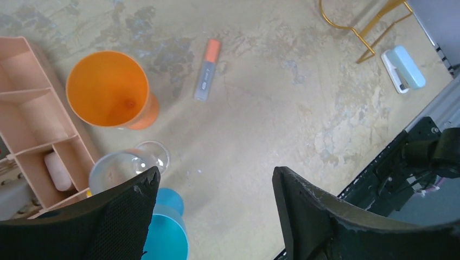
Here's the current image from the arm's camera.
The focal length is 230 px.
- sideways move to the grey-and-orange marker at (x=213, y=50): Left 3 cm
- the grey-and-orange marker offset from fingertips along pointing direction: 32 cm
